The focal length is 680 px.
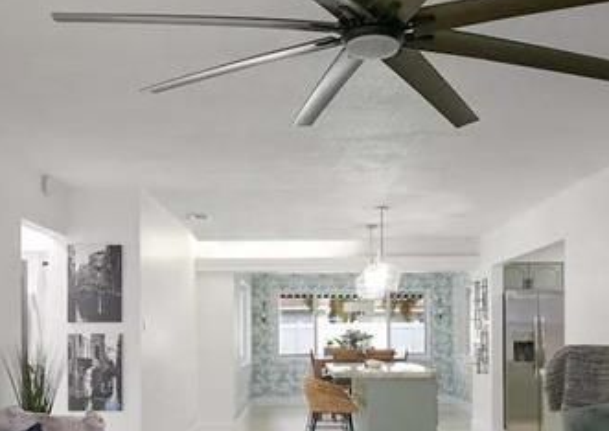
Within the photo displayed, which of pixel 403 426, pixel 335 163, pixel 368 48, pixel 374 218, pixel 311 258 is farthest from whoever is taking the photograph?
pixel 311 258

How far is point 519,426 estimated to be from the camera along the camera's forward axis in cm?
761

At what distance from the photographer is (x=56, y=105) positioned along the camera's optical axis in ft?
12.4

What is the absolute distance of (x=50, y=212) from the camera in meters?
5.40

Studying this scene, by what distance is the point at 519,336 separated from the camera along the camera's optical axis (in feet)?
25.2

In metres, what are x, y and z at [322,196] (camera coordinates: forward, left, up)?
(6.07, -0.17, 0.13)

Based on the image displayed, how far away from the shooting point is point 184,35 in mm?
2944

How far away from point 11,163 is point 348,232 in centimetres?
420

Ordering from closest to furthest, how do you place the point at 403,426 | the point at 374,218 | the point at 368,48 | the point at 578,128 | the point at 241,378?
the point at 368,48 < the point at 578,128 < the point at 403,426 < the point at 374,218 < the point at 241,378

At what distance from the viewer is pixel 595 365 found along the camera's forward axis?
4.19 m

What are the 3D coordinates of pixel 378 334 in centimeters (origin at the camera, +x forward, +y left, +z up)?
(1174, -130, -212)

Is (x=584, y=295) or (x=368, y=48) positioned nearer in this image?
(x=368, y=48)

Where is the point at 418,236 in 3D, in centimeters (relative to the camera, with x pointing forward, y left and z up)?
(842, -141, -31)

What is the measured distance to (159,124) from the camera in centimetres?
410

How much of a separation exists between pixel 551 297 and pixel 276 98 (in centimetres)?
531

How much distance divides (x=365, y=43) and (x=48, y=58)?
179 centimetres

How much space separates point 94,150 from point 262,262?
440cm

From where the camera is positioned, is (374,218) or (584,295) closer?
(584,295)

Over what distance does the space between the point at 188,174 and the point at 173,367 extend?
2774 millimetres

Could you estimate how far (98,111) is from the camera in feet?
12.7

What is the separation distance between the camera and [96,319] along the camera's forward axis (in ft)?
18.6

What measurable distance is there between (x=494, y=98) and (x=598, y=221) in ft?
6.90

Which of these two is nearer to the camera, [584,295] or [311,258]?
[584,295]
